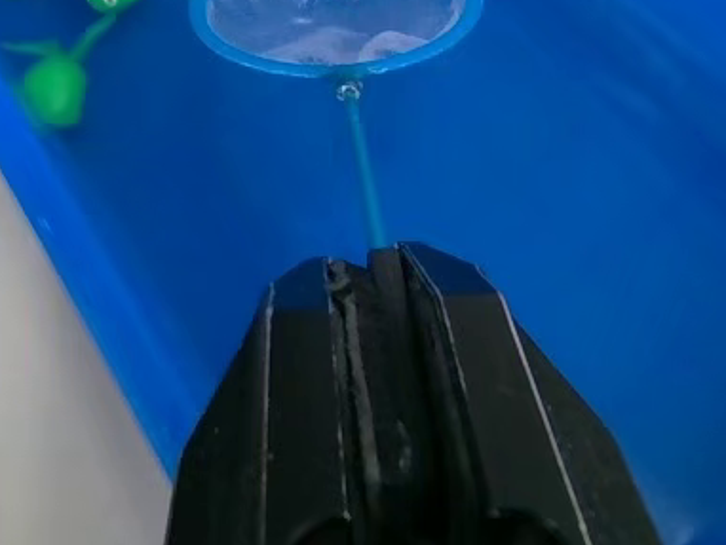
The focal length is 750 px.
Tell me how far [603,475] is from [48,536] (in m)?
0.180

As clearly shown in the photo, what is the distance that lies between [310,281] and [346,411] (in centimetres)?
1.9

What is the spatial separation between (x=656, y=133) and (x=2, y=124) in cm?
18.2

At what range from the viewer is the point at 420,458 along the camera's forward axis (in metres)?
0.065

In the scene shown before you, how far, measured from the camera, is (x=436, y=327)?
71mm

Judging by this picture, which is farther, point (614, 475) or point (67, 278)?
point (67, 278)

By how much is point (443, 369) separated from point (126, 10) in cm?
22.0

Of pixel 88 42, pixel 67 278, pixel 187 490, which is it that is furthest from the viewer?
pixel 88 42

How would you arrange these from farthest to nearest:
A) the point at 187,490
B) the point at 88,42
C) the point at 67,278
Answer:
the point at 88,42 → the point at 67,278 → the point at 187,490

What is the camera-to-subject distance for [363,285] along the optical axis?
0.270ft

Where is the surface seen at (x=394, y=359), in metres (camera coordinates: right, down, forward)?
(0.003, 0.008, 0.072)

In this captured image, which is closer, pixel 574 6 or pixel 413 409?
pixel 413 409

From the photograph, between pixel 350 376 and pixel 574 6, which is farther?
pixel 574 6

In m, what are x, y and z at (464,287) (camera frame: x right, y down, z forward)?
(0.010, 0.001, 0.075)

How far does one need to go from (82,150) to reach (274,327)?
183 millimetres

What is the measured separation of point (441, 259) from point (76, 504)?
0.159 metres

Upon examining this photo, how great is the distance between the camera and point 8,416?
0.698 ft

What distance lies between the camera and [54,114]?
8.74 inches

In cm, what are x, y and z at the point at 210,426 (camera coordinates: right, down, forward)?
(-1.3, 1.3, 6.4)

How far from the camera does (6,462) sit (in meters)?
0.208

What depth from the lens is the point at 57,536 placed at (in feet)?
0.653

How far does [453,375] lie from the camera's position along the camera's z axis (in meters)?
0.065

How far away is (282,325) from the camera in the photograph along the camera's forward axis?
7.1 centimetres
